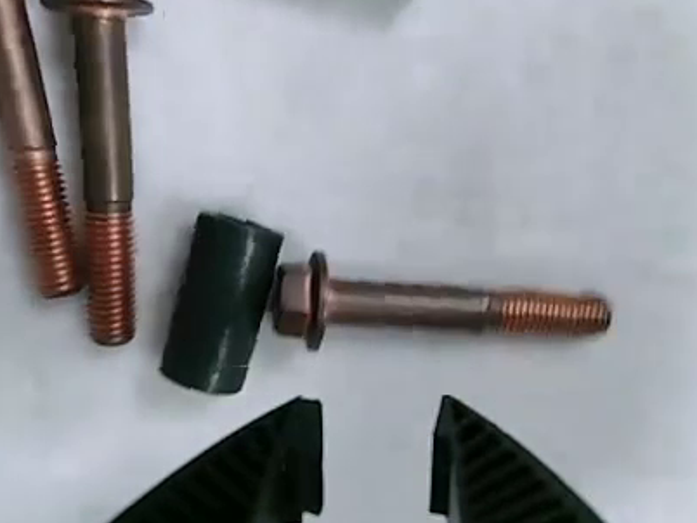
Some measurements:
Question: What depth does the camera see pixel (x=413, y=380) at? Answer in mm. Digits only.
Answer: 183

Question: From where this photo was taken, how far away is pixel (x=462, y=163)? Answer in mm. Digits only.
Answer: 180

Question: Work out how far pixel (x=462, y=163) is from pixel (x=644, y=499). Answer in mm. Digits only.
Answer: 94

Question: Can you tell if pixel (x=92, y=520) is more than 100 mm away from the camera? Answer yes or no.
Answer: Yes

Question: Could you estimate how far pixel (x=172, y=411) is from the camera? Answer in mm. Digits only.
Answer: 178

